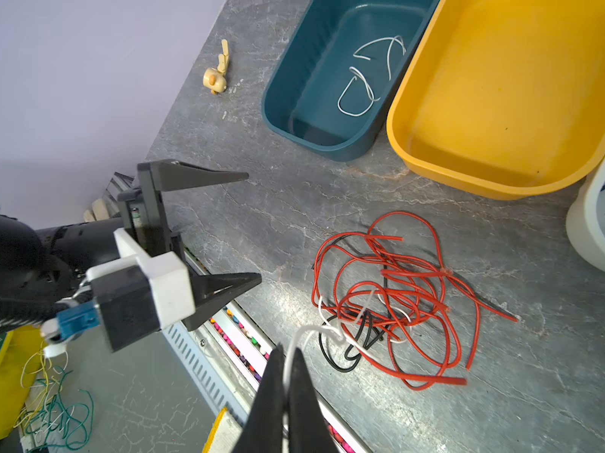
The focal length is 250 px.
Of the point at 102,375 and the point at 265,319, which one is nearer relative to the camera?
the point at 265,319

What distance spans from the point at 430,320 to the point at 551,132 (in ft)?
0.705

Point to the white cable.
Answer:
(311,328)

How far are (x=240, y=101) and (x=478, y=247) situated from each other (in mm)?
421

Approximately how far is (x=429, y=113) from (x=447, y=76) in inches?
1.84

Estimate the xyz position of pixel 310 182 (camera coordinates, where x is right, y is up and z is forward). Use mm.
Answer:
(10, 62, 373)

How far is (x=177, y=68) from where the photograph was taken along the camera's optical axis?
561mm

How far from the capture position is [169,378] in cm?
41.4

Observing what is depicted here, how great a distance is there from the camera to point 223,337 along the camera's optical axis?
1.289 feet

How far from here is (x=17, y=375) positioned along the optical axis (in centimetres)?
52.7

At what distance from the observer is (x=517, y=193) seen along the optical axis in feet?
0.725

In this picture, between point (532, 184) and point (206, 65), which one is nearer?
point (532, 184)

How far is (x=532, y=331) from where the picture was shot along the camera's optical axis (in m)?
0.256

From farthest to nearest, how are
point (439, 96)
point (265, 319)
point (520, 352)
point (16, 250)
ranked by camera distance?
point (265, 319) > point (439, 96) > point (520, 352) > point (16, 250)

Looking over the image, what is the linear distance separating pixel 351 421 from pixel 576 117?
37.3cm

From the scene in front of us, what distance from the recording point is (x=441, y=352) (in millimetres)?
280

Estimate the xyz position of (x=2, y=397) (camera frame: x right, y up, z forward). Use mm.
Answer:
(-654, -348, 517)

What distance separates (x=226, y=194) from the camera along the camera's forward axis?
43.3 centimetres
